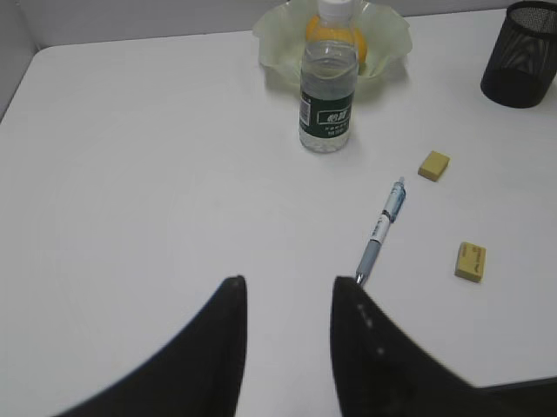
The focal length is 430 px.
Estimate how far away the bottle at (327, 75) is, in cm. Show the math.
Actual span ≈ 5.7 cm
Edge pixels: (301, 74), (356, 77)
Span in pixels = sqrt((356 - 301)^2 + (77 - 74)^2) = 55 px
Distance from the camera = focal length * actual span / span in pixels = 430 * 5.7 / 55 = 44.6 cm
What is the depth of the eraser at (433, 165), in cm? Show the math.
Actual span ≈ 2.3 cm
Edge pixels: (424, 159), (442, 171)
Span in pixels = sqrt((442 - 424)^2 + (171 - 159)^2) = 22 px
Distance from the camera = focal length * actual span / span in pixels = 430 * 2.3 / 22 = 45.0 cm
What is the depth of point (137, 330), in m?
0.365
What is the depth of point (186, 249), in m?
0.417
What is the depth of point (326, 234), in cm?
42.4
